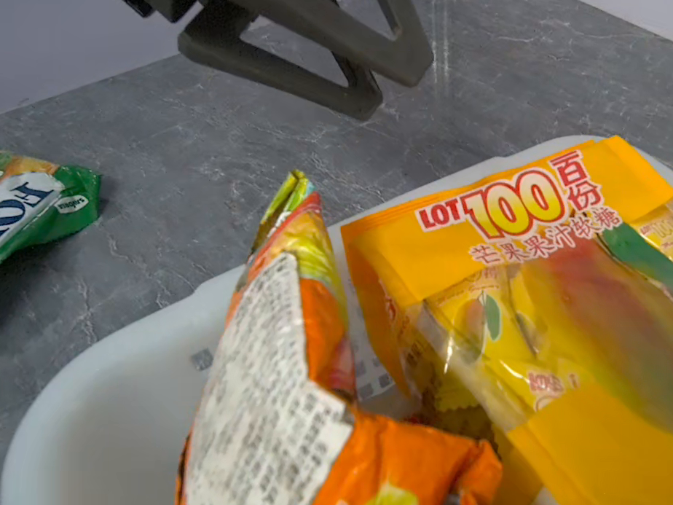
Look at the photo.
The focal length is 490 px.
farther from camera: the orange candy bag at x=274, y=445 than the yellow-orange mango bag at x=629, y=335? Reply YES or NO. NO
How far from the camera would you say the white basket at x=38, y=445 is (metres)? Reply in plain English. Close to 0.168 meters.
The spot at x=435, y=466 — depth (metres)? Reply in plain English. 0.073 meters or so.
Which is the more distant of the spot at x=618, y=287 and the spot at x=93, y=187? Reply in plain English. The spot at x=93, y=187, I'd say.
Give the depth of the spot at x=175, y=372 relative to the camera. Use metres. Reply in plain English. Depth: 0.190 meters.
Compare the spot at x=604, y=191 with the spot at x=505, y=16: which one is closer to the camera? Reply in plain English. The spot at x=604, y=191 is closer to the camera.
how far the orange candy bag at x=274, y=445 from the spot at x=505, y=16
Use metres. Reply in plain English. It comes to 0.573 meters.
